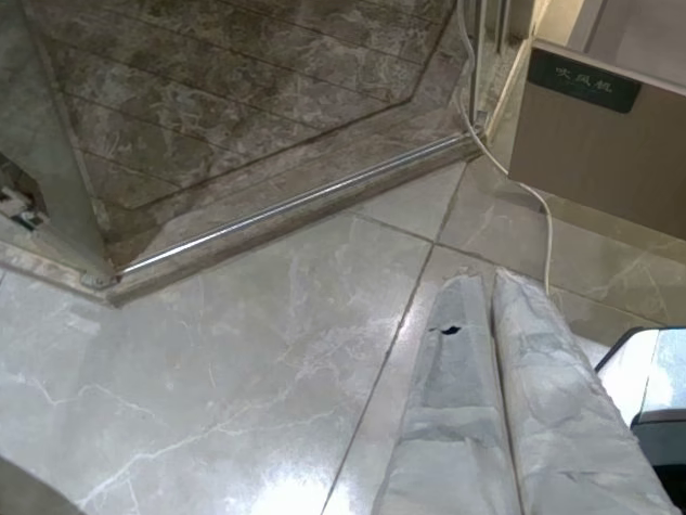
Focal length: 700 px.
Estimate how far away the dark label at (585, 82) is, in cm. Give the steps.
True size ≈ 9.6 cm
Edge pixels: (528, 63), (634, 99)
Size in pixels = √((634 − 528)² + (99 − 63)²) = 112 px
Distance = focal length × true size ÷ size in pixels = 700 × 9.6 ÷ 112 = 60.0 cm
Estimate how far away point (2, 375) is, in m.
0.94
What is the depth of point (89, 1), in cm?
107.7
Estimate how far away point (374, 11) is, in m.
1.08
